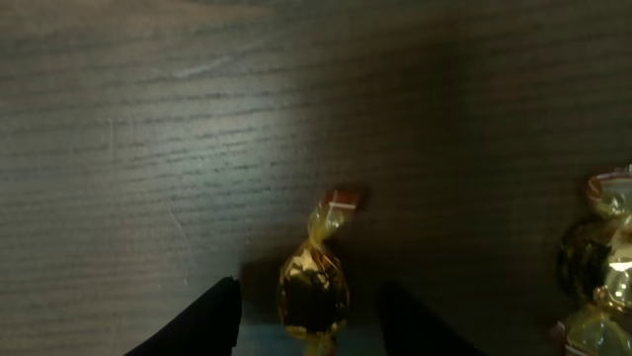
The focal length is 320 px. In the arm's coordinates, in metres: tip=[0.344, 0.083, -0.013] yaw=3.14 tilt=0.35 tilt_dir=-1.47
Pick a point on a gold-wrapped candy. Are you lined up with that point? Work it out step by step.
Gold-wrapped candy: pixel (315, 287)
Going straight down, the gripper lands at: (315, 280)
Offset right in the picture: about 0.001 m
Offset up in the picture: about 0.003 m
Picture right, in the arm's axes = (cos(yaw), sin(yaw)) = (cos(3.14), sin(3.14)) = (-1.000, 0.002)
Picture up, in the arm's axes = (-sin(yaw), cos(yaw)) = (-0.002, -1.000)
Move = offset right * picture right + offset up * picture up = 0.001 * (-1.000, 0.002) + 0.003 * (-0.002, -1.000) = (-0.001, -0.003) m
New position = tip + move = (0.344, 0.083) + (-0.001, -0.003) = (0.343, 0.080) m
Length of the move = sqrt((-0.001)^2 + (-0.003)^2) = 0.003 m
Lined up (within 0.02 m)? 0.003 < 0.02, so yes
